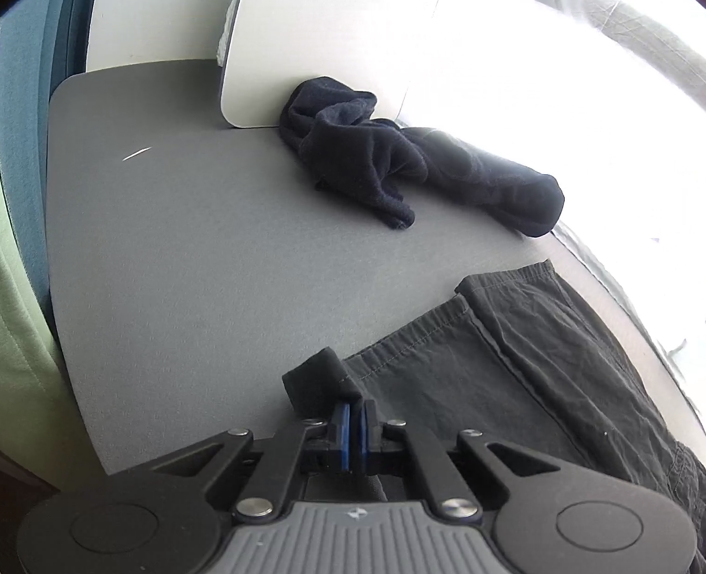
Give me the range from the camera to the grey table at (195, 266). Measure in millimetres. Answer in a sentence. Relative to the camera, the grey table at (195, 266) sits at a depth of 274 mm.
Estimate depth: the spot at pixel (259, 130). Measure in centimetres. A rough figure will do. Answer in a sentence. The distance from the camera to the spot at pixel (259, 130) is 49 cm.
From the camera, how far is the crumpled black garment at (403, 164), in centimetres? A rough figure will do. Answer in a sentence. Measured from the camera, the crumpled black garment at (403, 164) is 39 cm away.
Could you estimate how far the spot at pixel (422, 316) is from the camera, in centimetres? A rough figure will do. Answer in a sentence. The distance from the camera to the spot at pixel (422, 316) is 30 cm.
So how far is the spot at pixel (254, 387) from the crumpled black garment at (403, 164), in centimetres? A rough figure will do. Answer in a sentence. The actual distance between the spot at pixel (254, 387) and the crumpled black garment at (403, 164) is close to 31 cm.
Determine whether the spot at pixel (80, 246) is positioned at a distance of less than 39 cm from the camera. yes
